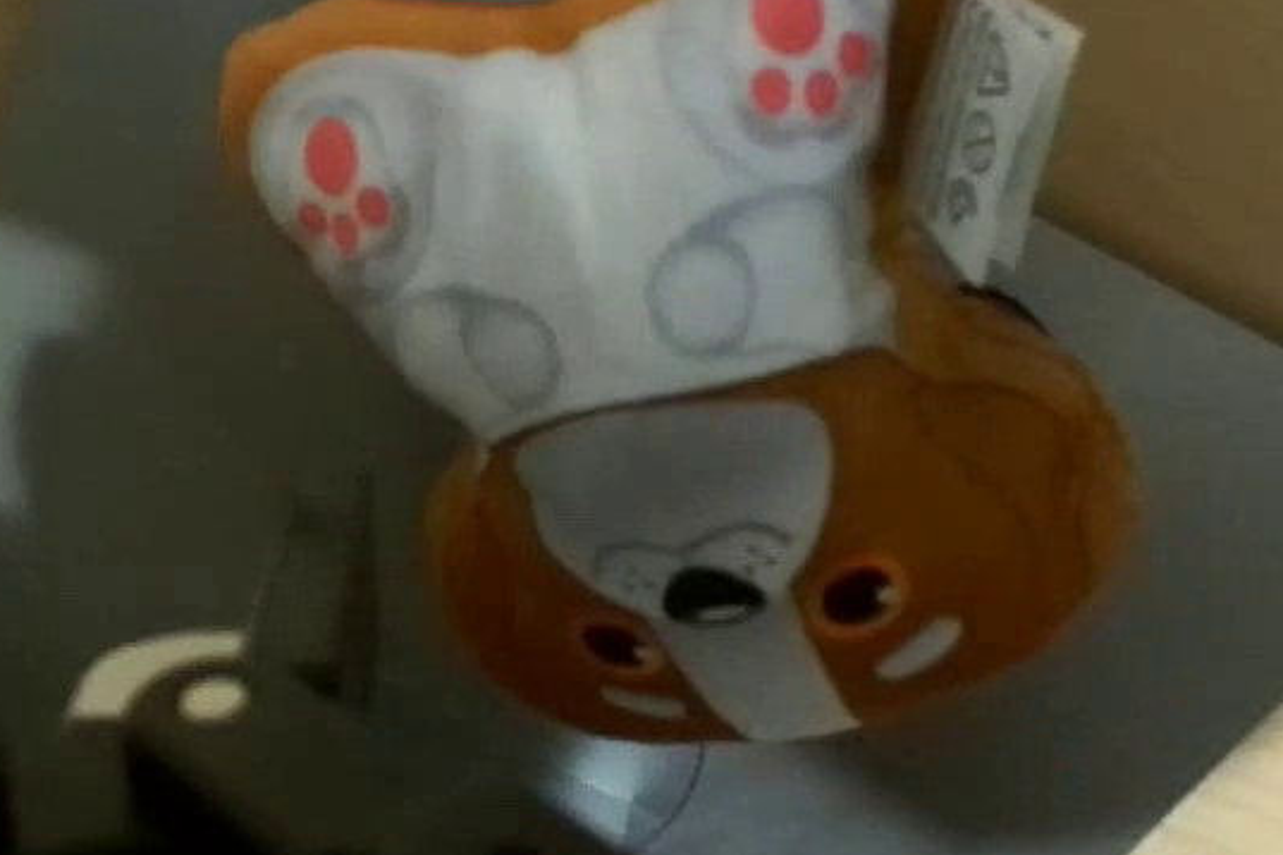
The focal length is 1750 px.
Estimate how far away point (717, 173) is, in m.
0.210
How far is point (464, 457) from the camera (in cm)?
24.5
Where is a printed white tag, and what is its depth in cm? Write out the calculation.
Pixel: (1002, 60)
Edge pixels: (917, 108), (1050, 147)
Apparent size = √((1050 − 917)² + (147 − 108)²) = 139 px
Actual size ≈ 1.7 cm
Distance from the camera = focal length × actual size ÷ apparent size = 1750 × 1.7 ÷ 139 = 21.4 cm
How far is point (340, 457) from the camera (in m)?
0.314
